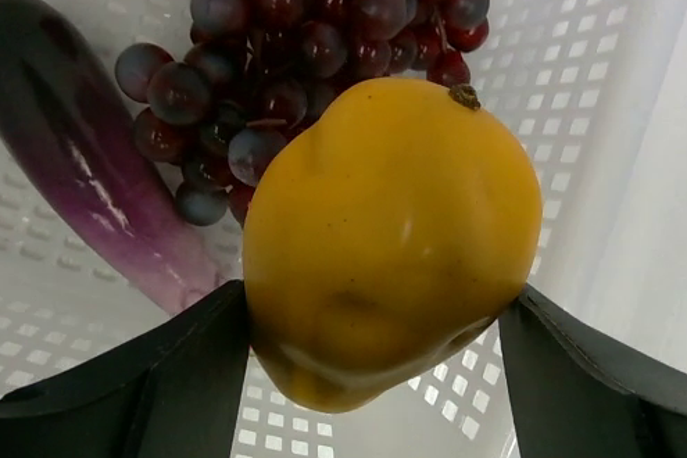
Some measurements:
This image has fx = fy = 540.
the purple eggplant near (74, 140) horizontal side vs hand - left
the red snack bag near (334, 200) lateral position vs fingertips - not in view
